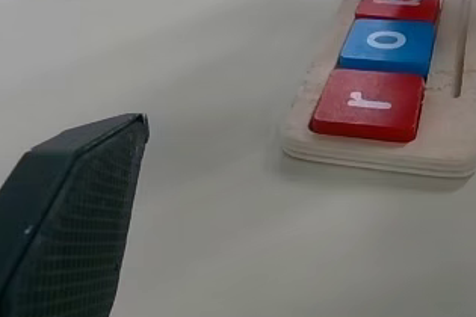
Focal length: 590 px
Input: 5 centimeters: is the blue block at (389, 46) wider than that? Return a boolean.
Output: false
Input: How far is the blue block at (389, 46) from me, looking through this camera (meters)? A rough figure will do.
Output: Close to 0.20 meters.
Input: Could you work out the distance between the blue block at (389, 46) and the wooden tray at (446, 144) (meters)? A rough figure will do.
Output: Roughly 0.05 meters.
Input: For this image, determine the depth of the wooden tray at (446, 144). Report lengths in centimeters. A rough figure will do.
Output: Around 16 centimeters.
